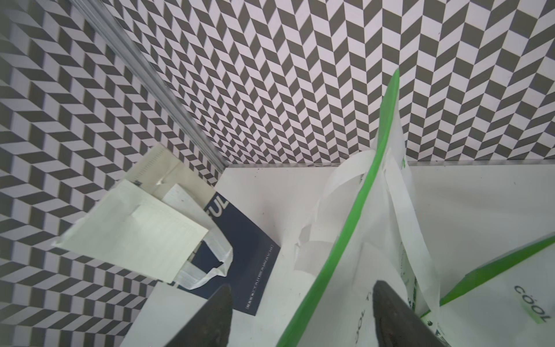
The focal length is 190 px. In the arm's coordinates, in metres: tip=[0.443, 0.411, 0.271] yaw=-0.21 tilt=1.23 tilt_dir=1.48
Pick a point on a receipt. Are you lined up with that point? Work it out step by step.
Receipt: at (135, 234)
Spot straight below the gripper: (353, 344)
Offset right in the image ~ -0.186 m
Offset up in the image ~ 0.071 m
Image right, in the arm's axes = (cos(yaw), sin(yaw)) = (cos(-0.21), sin(-0.21)) = (0.978, -0.208)
Image up, in the arm's axes = (-sin(yaw), cos(yaw)) = (0.208, 0.978)
Move = offset right * image right + offset up * image up = -0.186 * (0.978, -0.208) + 0.071 * (0.208, 0.978) = (-0.167, 0.108) m
Goal = tip + move = (0.443, 0.411) + (-0.167, 0.108) = (0.276, 0.519) m
Distance to move = sqrt((-0.167)**2 + 0.108**2) = 0.199 m
Lined up (within 0.02 m)? 0.199 >= 0.02, so no
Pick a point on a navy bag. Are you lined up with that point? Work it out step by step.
Navy bag: at (248, 256)
Spot straight below the gripper: (353, 344)
Offset right in the image ~ -0.152 m
Offset up in the image ~ 0.114 m
Image right, in the arm's axes = (cos(yaw), sin(yaw)) = (cos(-0.21), sin(-0.21)) = (0.978, -0.208)
Image up, in the arm's axes = (-sin(yaw), cos(yaw)) = (0.208, 0.978)
Move = offset right * image right + offset up * image up = -0.152 * (0.978, -0.208) + 0.114 * (0.208, 0.978) = (-0.125, 0.143) m
Goal = tip + move = (0.443, 0.411) + (-0.125, 0.143) = (0.318, 0.554) m
Distance to move = sqrt((-0.125)**2 + 0.143**2) = 0.190 m
Lined up (within 0.02 m)? 0.190 >= 0.02, so no
